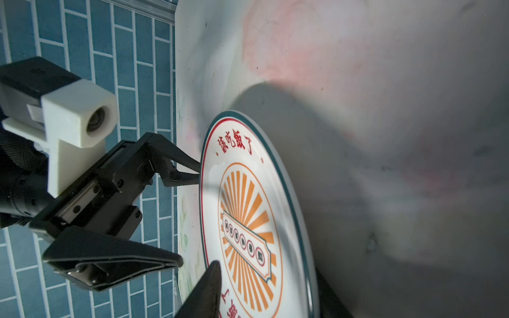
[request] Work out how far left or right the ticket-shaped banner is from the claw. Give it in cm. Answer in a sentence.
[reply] Taken left-right from the claw, the ticket-shaped banner is located 0.8 cm left.
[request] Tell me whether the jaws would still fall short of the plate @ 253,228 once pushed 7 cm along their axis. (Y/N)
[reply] N
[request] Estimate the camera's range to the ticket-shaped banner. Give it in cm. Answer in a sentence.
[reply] From where the picture was taken, the ticket-shaped banner is about 12.8 cm away.
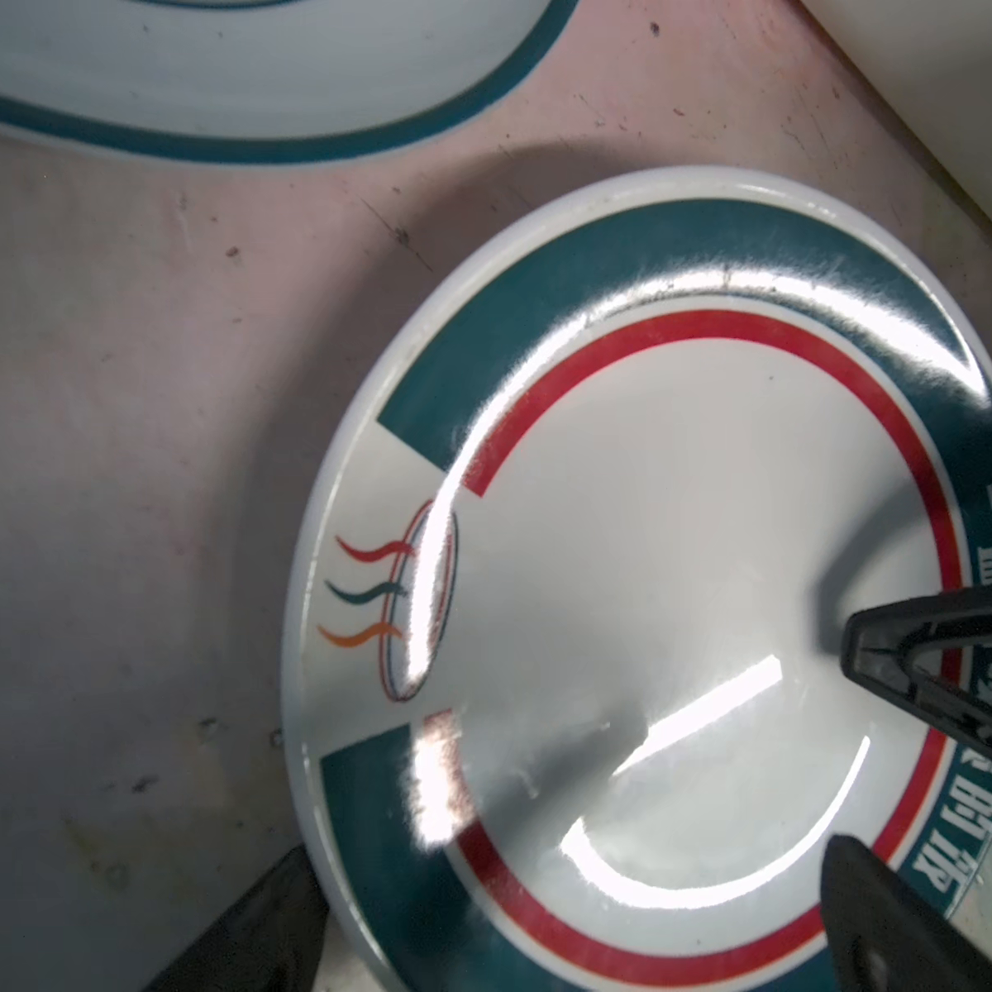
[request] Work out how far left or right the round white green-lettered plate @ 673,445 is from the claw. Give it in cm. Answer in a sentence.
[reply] Taken left-right from the claw, the round white green-lettered plate @ 673,445 is located 2.2 cm right.
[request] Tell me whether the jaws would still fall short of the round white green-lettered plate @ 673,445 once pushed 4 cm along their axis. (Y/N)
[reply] Y
